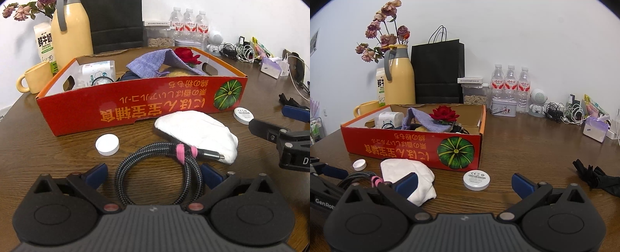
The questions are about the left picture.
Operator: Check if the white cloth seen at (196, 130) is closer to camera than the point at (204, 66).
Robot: yep
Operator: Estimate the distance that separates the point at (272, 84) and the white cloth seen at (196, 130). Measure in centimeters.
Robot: 48.3 centimeters
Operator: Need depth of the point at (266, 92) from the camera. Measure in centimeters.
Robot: 32.9 centimeters
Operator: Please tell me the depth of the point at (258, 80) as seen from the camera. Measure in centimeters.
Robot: 39.6 centimeters
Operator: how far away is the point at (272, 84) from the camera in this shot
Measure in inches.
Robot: 15.4 inches
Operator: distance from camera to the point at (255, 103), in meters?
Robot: 0.271 meters
